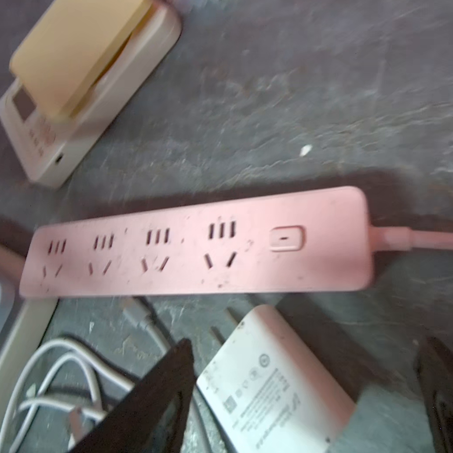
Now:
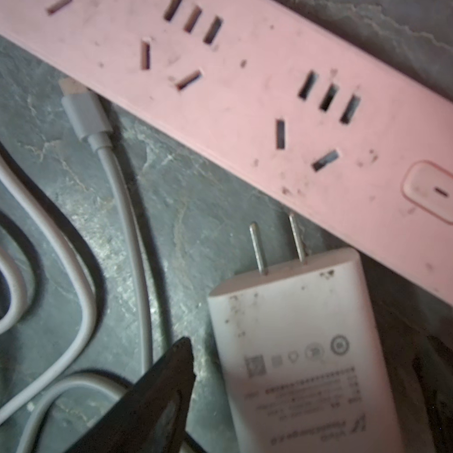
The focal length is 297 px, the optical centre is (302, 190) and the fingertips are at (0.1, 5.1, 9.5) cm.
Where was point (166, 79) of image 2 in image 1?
[155, 269]
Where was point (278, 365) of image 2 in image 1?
[240, 395]
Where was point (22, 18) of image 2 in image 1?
[94, 282]
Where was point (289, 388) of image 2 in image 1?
[251, 405]
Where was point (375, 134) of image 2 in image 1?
[248, 232]
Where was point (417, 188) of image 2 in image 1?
[273, 244]
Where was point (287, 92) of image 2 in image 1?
[204, 240]
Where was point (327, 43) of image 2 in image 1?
[213, 207]
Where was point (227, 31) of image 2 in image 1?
[172, 232]
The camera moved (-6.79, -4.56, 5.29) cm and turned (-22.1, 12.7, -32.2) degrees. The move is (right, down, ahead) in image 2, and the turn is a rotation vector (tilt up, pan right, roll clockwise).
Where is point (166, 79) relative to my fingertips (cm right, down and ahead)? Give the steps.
Same point in image 1: (155, 269)
Lens distortion: small
With the camera's turn undone = (155, 269) rotated by (22.1, -12.7, 32.2) degrees = (68, 32)
Disparity in x = 68 − 166 = -98 px
Pixels from centre = 68 − 302 = -234 px
Depth = (focal length × move right − pixels from centre × move ahead) ÷ disparity = (297 × (-6.79) − (-234) × 5.29) ÷ (-98) = (-2016.63 − (-1237.86)) ÷ (-98) = -778.77 ÷ (-98) = 7.9 cm
Right of the camera ≈ -3.6 cm
Down from the camera ≈ -2.8 cm
From the fingertips = (right, down, depth) − fingertips = (-3.6, -2.8, 7.9) − (0.1, 5.1, 9.5) = (-3.7, -7.9, -1.6) cm
Between the fingers? no
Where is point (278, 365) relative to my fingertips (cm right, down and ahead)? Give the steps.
Same point in image 1: (240, 395)
Lens distortion: small
With the camera's turn undone = (240, 395) rotated by (22.1, -12.7, 32.2) degrees = (116, 197)
Disparity in y = 197 − 365 = -168 px
Pixels from centre = 197 − 190 = 7 px
Depth = (focal length × move down − pixels from centre × move ahead) ÷ disparity = (297 × (-4.56) − 7 × 5.29) ÷ (-168) = (-1354.32 − 37.03) ÷ (-168) = -1391.35 ÷ (-168) = 8.3 cm
Right of the camera ≈ -0.7 cm
Down from the camera ≈ 4.5 cm
From the fingertips = (right, down, depth) − fingertips = (-0.7, 4.5, 8.3) − (0.1, 5.1, 9.5) = (-0.8, -0.6, -1.2) cm
Between the fingers? maybe
